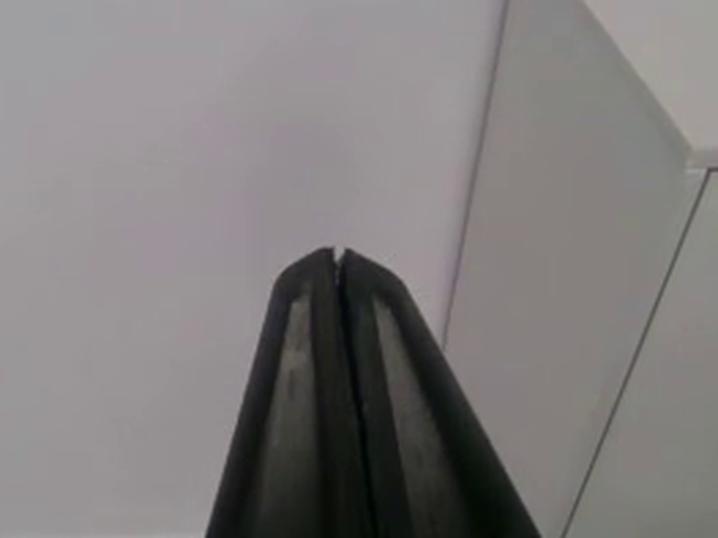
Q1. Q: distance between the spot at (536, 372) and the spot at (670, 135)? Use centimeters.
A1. ~23.3 cm

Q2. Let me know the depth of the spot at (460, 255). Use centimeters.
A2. ~82.6 cm

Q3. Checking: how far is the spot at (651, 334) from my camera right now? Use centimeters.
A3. ~45.3 cm

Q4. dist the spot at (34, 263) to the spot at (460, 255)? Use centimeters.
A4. ~38.2 cm

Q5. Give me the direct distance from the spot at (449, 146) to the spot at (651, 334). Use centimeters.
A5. ~33.4 cm

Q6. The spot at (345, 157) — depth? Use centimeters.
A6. ~74.8 cm

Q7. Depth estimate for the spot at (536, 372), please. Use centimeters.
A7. ~61.4 cm

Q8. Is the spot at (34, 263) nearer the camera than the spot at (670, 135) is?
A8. no

